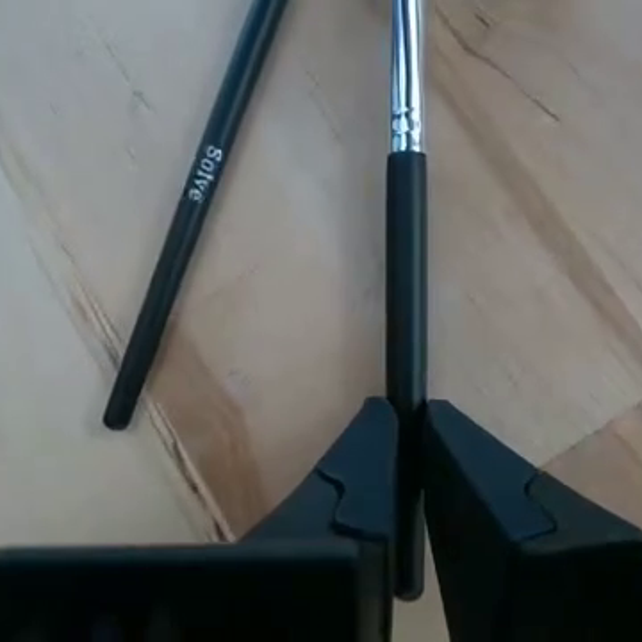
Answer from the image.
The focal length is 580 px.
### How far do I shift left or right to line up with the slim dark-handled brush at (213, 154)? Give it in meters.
0.03 m to the left.

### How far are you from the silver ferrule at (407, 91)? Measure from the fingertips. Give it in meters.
0.06 m.

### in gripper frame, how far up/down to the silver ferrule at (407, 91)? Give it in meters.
0.06 m up.

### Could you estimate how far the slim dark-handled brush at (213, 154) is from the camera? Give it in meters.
0.09 m.

